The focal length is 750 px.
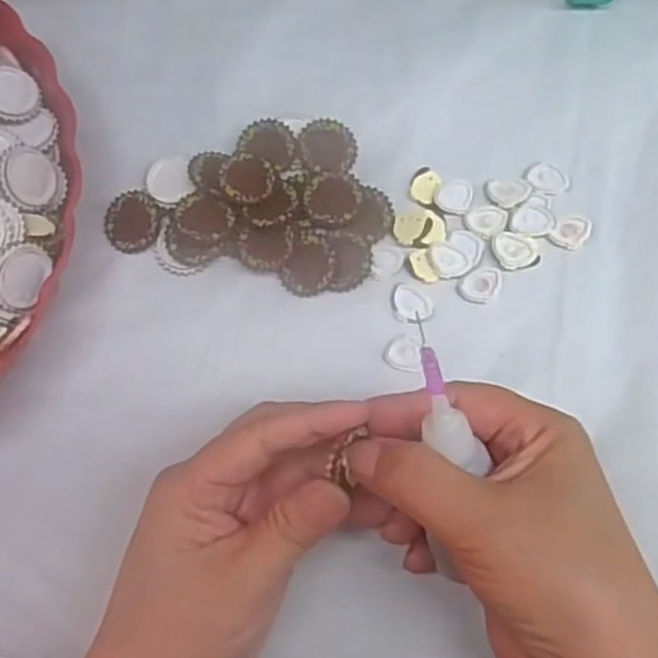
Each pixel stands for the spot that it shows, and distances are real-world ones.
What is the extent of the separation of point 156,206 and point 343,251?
0.089m

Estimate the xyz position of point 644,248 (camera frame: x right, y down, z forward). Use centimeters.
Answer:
(14.0, -3.6, 33.2)

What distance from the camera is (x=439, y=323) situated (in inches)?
13.06

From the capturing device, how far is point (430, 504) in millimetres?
241

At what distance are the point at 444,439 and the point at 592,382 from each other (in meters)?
0.100

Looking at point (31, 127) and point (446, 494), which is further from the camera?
point (31, 127)

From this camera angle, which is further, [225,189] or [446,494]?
[225,189]

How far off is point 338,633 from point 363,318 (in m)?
0.129

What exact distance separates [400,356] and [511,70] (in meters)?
0.152

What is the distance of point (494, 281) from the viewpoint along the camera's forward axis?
335 millimetres

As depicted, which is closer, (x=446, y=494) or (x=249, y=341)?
(x=446, y=494)

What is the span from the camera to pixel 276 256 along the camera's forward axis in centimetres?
33.5

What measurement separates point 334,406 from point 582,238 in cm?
14.6

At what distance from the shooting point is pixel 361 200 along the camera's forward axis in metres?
0.341

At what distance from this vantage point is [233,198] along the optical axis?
1.098 feet

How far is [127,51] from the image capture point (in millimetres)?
366

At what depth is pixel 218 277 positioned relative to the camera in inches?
13.45

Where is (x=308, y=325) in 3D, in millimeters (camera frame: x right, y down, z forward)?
(-9, -2, 333)

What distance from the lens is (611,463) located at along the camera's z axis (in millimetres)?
313

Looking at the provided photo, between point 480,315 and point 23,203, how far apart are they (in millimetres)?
205

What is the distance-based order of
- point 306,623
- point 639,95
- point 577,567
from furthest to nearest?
point 639,95 > point 306,623 > point 577,567

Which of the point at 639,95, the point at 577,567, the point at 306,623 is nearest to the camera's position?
the point at 577,567

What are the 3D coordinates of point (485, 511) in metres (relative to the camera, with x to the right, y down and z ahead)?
(0.048, 0.056, 0.237)
